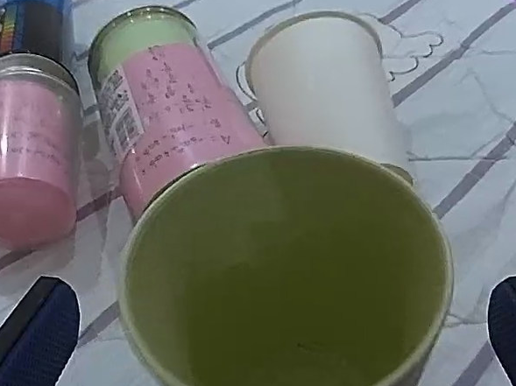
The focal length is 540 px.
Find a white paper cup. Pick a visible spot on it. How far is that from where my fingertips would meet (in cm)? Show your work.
Where the fingertips would meet: at (278, 273), depth ≈ 13.1 cm
White paper cup: at (318, 83), depth ≈ 23.7 cm
Forward = object depth - fingertip depth = 23.7 - 13.1 = 10.6 cm
Right of the fingertips ≈ 1.7 cm
Down from the fingertips ≈ -5.6 cm
Distance = √(forward² + right² + down²) = √(10.6² + 1.7² + (-5.6)²) = 12.1 cm
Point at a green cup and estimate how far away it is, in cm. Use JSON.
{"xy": [284, 281], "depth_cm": 17.3}
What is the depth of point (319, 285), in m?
0.173
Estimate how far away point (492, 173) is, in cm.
26.7
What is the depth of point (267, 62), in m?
0.254
